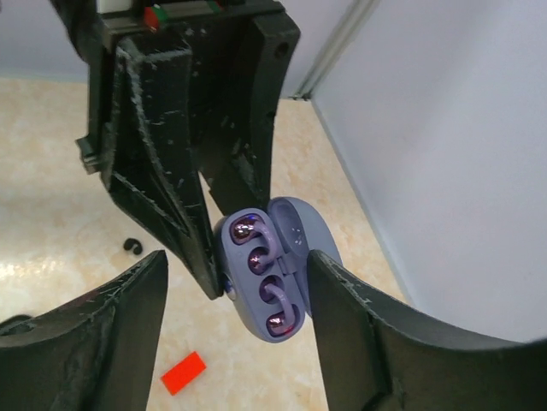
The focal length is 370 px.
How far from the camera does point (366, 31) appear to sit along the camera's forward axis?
741mm

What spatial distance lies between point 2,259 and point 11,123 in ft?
0.697

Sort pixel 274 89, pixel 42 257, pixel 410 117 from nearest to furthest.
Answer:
pixel 274 89 < pixel 42 257 < pixel 410 117

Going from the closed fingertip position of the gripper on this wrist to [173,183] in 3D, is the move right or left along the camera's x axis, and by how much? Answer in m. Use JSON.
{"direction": "left", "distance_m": 0.027}

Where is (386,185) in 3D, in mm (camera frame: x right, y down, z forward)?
(216, -39, 728)

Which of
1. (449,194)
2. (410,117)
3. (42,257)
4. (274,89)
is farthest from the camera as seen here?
(410,117)

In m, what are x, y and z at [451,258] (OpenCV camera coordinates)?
(0.292, 0.087, 0.628)

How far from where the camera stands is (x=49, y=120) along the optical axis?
538mm

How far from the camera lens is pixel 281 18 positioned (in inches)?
5.92

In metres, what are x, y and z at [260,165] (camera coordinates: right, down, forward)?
(-0.007, -0.019, 0.179)

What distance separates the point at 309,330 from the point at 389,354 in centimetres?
51.1

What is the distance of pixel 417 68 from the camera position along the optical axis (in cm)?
65.6

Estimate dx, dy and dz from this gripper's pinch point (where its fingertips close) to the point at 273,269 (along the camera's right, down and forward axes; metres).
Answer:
(0.015, 0.007, 0.018)

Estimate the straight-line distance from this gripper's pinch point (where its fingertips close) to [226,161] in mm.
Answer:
62

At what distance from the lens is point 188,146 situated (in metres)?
0.148

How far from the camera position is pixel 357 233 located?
0.701m

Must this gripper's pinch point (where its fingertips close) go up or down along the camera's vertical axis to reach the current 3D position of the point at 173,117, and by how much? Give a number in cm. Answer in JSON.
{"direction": "up", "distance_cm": 5.4}

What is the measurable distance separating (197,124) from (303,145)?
0.594 metres

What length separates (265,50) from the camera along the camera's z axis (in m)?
0.146

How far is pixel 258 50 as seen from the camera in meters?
0.147

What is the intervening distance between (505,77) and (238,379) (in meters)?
0.554

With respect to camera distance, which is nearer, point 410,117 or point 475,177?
point 475,177

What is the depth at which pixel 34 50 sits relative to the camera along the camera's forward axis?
585 mm

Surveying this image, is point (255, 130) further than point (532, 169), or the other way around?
point (532, 169)

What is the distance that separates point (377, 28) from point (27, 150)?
0.644 metres

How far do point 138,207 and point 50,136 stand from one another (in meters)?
0.443
